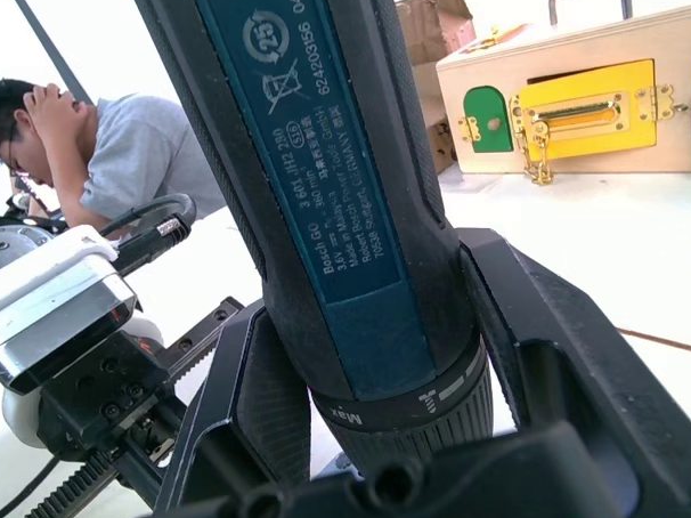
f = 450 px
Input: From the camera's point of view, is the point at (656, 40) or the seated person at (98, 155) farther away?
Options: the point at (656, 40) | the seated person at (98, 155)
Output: the seated person at (98, 155)
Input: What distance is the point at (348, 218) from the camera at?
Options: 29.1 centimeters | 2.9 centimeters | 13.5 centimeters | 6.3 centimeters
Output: 6.3 centimeters
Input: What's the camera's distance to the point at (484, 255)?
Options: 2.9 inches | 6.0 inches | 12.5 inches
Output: 2.9 inches
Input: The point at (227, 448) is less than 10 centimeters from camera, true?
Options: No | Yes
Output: Yes
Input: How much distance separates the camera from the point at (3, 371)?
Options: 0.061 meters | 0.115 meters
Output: 0.115 meters
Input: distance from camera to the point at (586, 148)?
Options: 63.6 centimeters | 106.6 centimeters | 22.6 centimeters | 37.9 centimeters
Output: 37.9 centimeters
